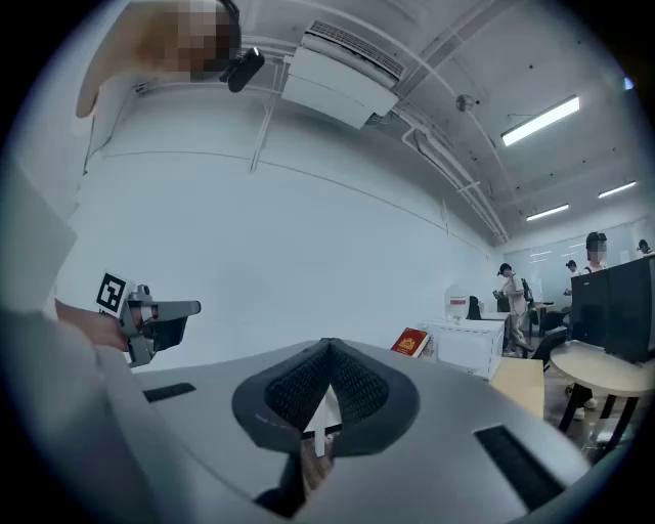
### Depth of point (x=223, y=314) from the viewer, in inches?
about 31.2 inches

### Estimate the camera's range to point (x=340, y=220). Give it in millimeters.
about 1239 millimeters

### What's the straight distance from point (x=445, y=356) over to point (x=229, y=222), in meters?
about 1.479 meters

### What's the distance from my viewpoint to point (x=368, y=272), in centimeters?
about 127.2 centimeters

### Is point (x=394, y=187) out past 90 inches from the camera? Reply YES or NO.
NO

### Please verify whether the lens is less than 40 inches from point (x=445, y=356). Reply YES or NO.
YES

